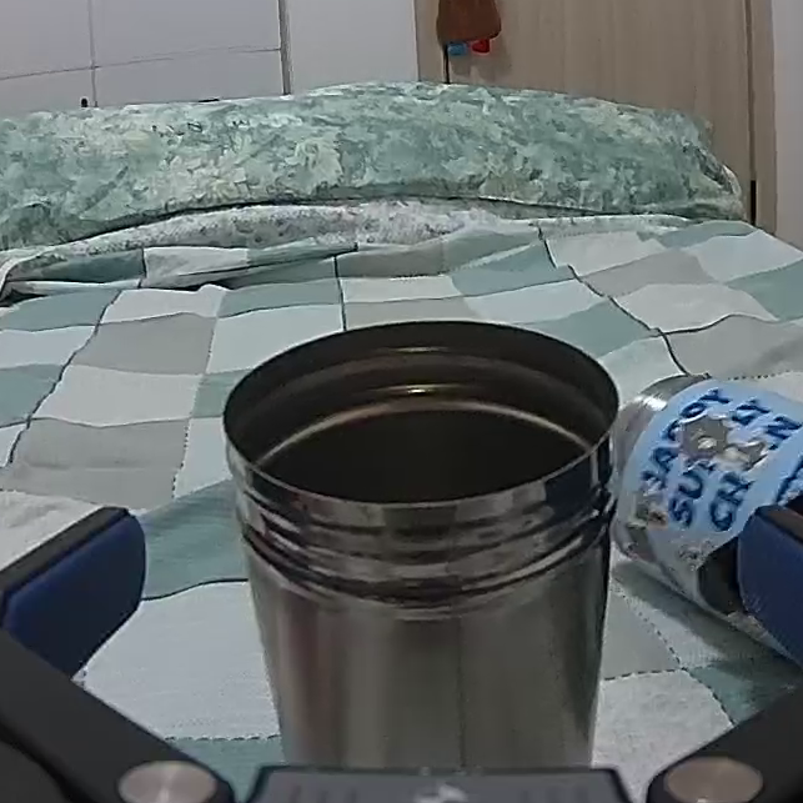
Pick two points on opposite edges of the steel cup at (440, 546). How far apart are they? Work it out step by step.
Real span ~ 5.7 cm
Edges: (244, 546), (610, 546)
Span in the image = 610 - 244 = 366 px
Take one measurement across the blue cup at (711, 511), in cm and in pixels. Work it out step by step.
Real span ~ 7.8 cm
Edges: (676, 591), (767, 388)
Span in the image = sqrt((767 - 676)**2 + (591 - 388)**2) = 222 px
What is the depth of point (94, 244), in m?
0.841
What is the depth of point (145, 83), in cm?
197.9
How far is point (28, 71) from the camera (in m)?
1.915
